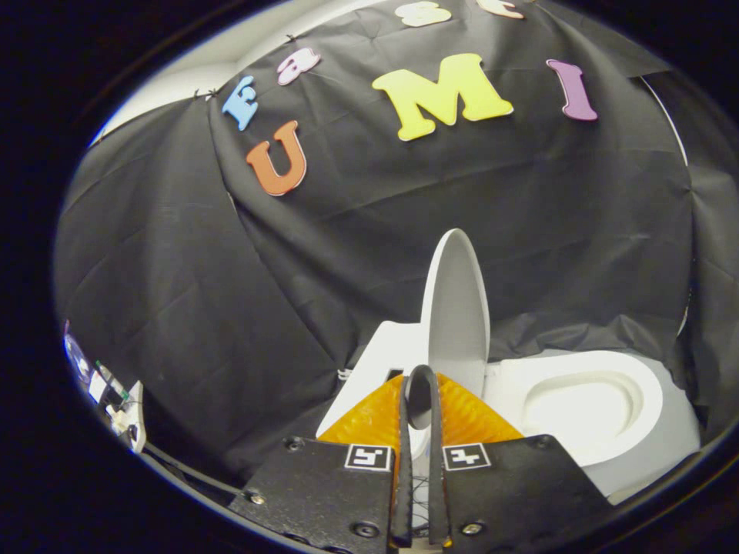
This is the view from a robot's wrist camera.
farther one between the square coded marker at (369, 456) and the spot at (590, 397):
the spot at (590, 397)
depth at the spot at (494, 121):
573 mm
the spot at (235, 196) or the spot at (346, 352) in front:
the spot at (235, 196)
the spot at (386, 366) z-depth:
450 mm
